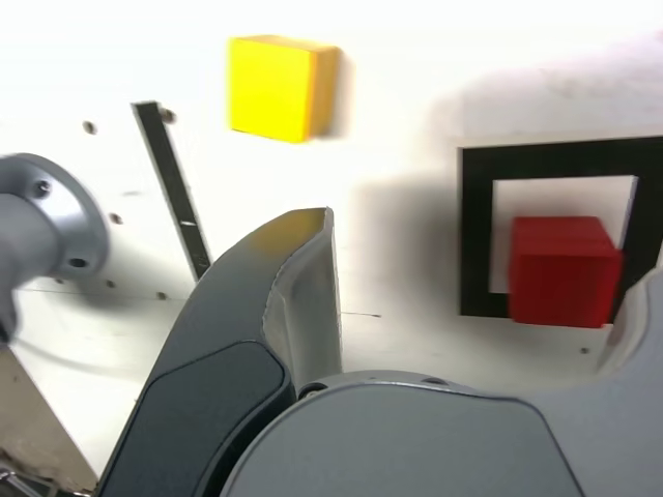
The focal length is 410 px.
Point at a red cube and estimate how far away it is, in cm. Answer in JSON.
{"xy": [565, 264], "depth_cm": 17.8}
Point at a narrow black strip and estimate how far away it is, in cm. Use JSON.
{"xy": [155, 135], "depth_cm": 25.2}
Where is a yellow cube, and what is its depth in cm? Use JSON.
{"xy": [282, 83], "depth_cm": 17.4}
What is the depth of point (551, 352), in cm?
24.8
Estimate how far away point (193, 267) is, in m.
0.300
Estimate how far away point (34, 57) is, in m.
0.250
